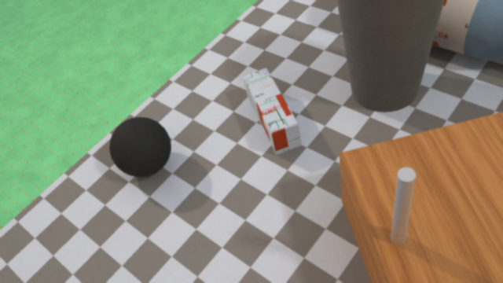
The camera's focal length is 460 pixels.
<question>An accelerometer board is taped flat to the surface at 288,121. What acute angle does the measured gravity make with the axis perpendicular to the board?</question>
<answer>1 deg</answer>
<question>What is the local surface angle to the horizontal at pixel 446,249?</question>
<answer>0 deg</answer>
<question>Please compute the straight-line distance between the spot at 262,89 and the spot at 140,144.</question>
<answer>97 millimeters</answer>
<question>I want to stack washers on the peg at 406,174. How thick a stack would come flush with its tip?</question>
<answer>53 millimeters</answer>
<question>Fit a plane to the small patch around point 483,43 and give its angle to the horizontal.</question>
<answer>89 deg</answer>
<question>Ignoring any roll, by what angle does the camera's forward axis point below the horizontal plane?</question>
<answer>50 deg</answer>
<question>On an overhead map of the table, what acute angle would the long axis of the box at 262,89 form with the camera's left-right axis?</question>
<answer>71 deg</answer>
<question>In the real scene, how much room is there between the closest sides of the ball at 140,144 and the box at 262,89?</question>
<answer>66 millimeters</answer>
